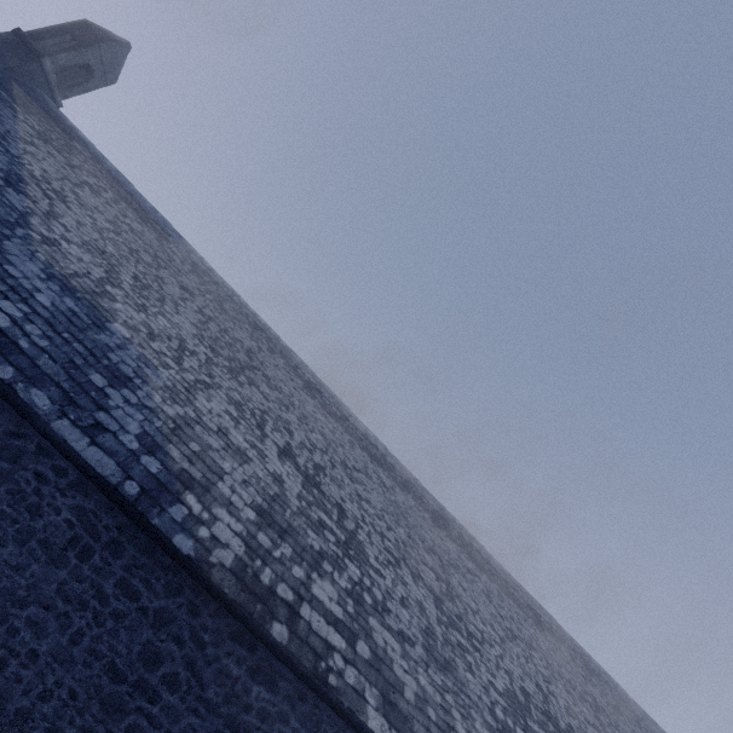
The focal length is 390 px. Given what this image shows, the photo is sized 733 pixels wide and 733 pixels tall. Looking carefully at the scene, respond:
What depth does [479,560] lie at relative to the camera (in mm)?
14728

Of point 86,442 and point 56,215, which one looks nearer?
point 86,442

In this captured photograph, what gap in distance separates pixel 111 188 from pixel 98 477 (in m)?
11.0

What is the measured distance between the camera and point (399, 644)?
802cm

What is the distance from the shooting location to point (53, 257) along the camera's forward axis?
802 cm

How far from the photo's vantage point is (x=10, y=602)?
5032 mm

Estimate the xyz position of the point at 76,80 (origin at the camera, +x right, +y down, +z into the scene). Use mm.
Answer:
(-10904, -10756, 14261)

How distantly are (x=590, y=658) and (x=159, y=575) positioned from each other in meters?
18.0

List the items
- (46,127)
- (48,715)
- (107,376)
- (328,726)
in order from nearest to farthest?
(48,715), (328,726), (107,376), (46,127)

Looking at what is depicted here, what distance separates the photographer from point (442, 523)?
14532 millimetres

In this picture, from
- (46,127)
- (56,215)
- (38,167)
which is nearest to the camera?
(56,215)

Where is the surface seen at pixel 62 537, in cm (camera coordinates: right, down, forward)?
(-426, 239, 541)

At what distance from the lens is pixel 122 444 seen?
6257 millimetres

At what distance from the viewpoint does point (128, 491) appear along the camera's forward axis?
18.9ft

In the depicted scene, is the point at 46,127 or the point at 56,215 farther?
the point at 46,127

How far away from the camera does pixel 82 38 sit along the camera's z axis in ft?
44.7

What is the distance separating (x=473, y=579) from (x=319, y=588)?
25.9 feet

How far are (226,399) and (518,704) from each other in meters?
10.4

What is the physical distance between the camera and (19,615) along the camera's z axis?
5.04 meters

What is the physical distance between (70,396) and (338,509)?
244 inches

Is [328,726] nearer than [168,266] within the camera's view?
Yes

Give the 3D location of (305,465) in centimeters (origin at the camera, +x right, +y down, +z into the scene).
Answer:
(-158, 252, 996)

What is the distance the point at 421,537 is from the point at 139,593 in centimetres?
877
